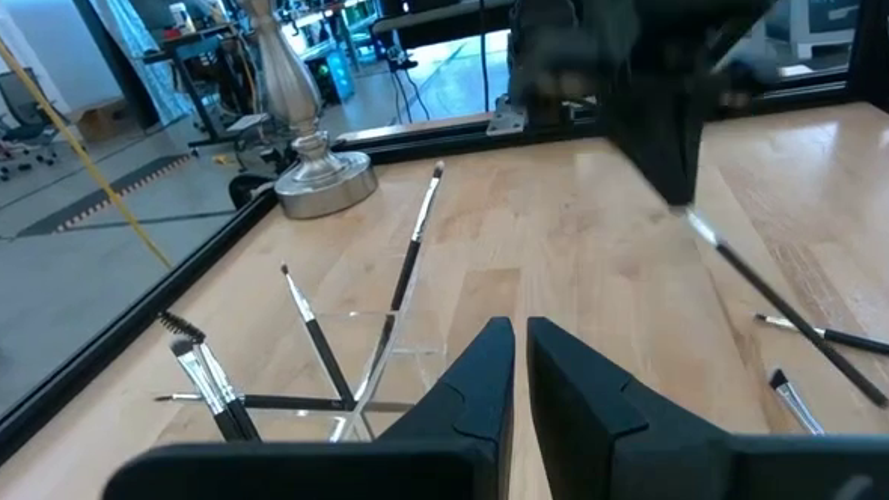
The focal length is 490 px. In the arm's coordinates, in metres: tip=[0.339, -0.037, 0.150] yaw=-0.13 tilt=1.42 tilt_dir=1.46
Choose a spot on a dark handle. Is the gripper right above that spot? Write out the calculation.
Dark handle: pixel (779, 303)
Going straight down, the gripper lands: below the image
Gap right in the image ≈ 0.179 m
Gap up in the image ≈ 0.186 m
Image right, in the arm's axes = (cos(yaw), sin(yaw)) = (cos(-0.13), sin(-0.13)) = (0.992, -0.130)
Image up, in the arm's axes = (-sin(yaw), cos(yaw)) = (0.130, 0.992)
Move = gap right × image right + gap up × image up = 0.179 × (0.992, -0.130) + 0.186 × (0.130, 0.992) = (0.202, 0.161) m
Goal = tip + move = (0.339, -0.037) + (0.202, 0.161) = (0.541, 0.124) m
Length of the move = √(0.202² + 0.161²) = 0.258 m
Lined up (within 0.02 m)? 0.258 ≥ 0.02, so no
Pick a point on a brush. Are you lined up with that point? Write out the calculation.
Brush: pixel (779, 381)
Going straight down, the gripper lands: below the image
Gap right in the image ≈ 0.146 m
Gap up in the image ≈ 0.123 m
Image right, in the arm's axes = (cos(yaw), sin(yaw)) = (cos(-0.13), sin(-0.13)) = (0.992, -0.130)
Image up, in the arm's axes = (-sin(yaw), cos(yaw)) = (0.130, 0.992)
Move = gap right × image right + gap up × image up = 0.146 × (0.992, -0.130) + 0.123 × (0.130, 0.992) = (0.161, 0.103) m
Goal = tip + move = (0.339, -0.037) + (0.161, 0.103) = (0.500, 0.066) m
Length of the move = √(0.161² + 0.103²) = 0.191 m
Lined up (within 0.02 m)? 0.191 ≥ 0.02, so no
